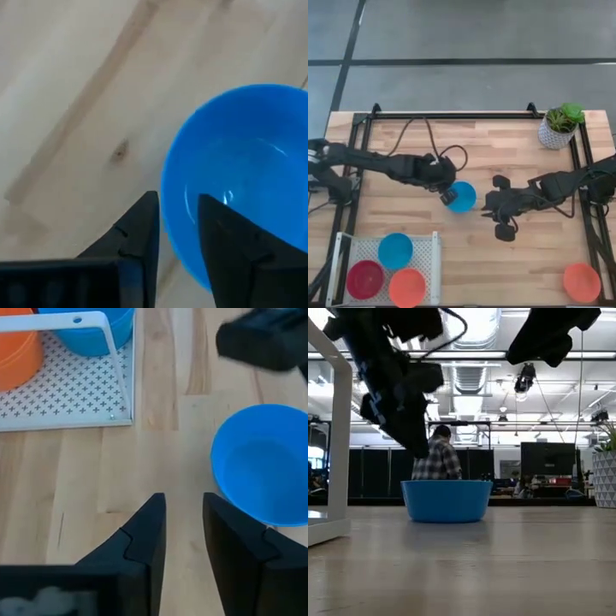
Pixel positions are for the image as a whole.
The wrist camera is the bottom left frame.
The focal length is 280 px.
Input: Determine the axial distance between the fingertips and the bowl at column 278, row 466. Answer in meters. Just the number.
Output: 0.177
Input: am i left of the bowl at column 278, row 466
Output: Yes.
